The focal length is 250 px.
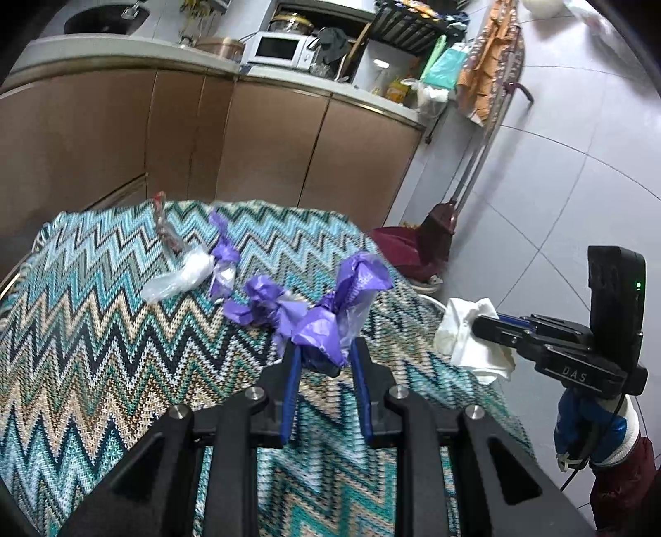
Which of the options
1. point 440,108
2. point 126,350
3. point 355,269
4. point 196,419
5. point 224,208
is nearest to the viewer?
point 196,419

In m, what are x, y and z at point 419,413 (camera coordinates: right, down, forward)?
(0.028, 0.042, 0.067)

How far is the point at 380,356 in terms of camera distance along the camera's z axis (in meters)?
0.26

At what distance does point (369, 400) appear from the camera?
3.01 inches

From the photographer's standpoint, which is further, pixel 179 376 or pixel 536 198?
pixel 536 198

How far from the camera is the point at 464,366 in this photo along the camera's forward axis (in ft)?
0.59

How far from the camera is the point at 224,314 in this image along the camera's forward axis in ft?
0.78

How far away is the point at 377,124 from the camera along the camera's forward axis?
0.97 metres

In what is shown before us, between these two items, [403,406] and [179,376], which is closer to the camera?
[403,406]

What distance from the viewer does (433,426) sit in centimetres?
6.0

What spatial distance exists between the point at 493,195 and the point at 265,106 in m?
0.99

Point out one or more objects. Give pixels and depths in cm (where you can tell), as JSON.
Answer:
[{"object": "teal zigzag cloth", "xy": [103, 331]}, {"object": "crumpled purple wrapper", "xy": [331, 314], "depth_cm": 12.2}, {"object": "clear plastic wrapper", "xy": [182, 275]}]

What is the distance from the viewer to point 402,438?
0.06 m

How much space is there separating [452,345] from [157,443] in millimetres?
201

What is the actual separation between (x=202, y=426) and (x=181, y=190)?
0.99 meters

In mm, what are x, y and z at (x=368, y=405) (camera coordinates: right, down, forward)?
(13, 42, 75)

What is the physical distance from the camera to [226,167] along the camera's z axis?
1101 millimetres

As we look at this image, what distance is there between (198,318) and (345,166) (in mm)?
1063
